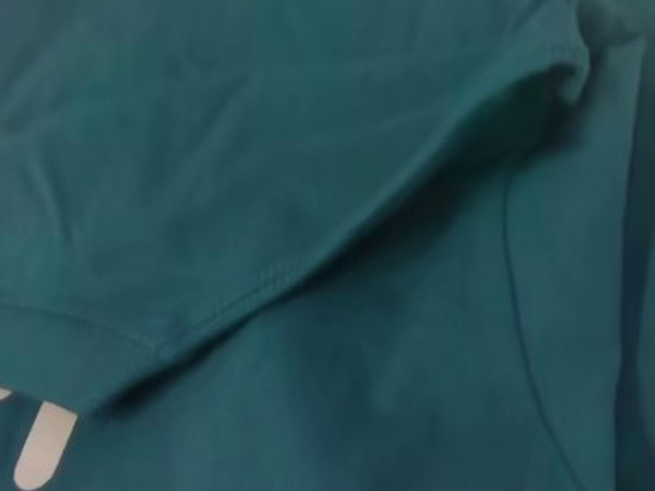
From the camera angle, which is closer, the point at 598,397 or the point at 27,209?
the point at 598,397

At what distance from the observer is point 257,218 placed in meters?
0.275

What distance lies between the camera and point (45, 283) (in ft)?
0.931

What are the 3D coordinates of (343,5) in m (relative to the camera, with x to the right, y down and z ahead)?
(0.006, -0.085, 0.318)

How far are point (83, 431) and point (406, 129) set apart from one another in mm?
127

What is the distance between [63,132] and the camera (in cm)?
31.9

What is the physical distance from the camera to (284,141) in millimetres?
289

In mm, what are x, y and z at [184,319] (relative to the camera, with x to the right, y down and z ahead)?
(-41, 21, 261)

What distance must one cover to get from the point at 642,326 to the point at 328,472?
0.274 feet

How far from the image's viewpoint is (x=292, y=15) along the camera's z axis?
1.058 feet

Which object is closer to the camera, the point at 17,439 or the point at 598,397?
the point at 598,397

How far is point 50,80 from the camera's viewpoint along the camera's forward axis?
0.337 metres

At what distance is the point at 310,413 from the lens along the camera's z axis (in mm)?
227

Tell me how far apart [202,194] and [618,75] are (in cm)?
12.9

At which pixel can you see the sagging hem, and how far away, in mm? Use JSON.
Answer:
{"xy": [263, 287], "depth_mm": 261}

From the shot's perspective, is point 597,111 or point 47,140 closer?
point 597,111

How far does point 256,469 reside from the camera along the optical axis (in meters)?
0.225

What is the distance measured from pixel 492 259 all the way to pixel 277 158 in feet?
0.267
